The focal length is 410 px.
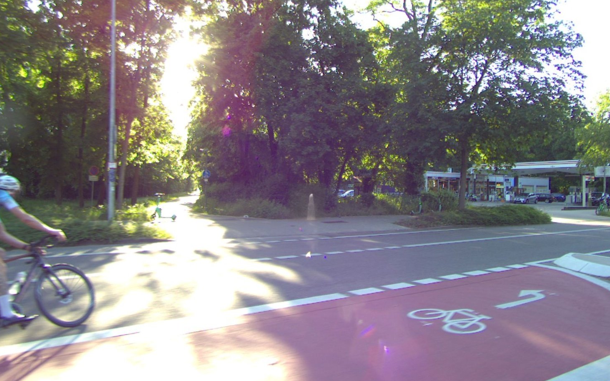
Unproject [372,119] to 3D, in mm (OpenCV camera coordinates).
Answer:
(4130, -4291, 25944)

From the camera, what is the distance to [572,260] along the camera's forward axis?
321 inches

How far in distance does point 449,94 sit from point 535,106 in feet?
10.6

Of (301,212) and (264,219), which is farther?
(301,212)

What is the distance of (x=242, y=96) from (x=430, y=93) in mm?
15968

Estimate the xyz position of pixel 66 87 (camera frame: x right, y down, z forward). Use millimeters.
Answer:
(-16748, -6946, 27487)

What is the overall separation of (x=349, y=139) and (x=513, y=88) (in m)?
7.91

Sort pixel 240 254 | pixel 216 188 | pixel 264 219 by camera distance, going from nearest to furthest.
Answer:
pixel 240 254 → pixel 264 219 → pixel 216 188

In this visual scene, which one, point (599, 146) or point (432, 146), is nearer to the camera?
point (432, 146)

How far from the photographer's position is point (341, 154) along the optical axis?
26838 millimetres

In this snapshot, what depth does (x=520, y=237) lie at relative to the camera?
13132 millimetres

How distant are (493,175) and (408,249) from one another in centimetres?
6774

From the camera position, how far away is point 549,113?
17.7m

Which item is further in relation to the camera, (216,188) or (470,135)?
(216,188)

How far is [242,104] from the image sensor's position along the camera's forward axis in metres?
29.1

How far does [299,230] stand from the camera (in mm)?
15510

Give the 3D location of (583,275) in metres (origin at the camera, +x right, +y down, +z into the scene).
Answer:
(4.69, 1.39, 7.37)

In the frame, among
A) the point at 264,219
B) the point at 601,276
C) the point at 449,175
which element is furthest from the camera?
the point at 449,175

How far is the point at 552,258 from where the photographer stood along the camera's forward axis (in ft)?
28.5

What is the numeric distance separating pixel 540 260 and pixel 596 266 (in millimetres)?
1106

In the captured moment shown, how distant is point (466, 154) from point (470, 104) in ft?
16.2

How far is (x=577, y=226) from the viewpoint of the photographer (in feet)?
56.6

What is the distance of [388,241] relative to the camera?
11.7m
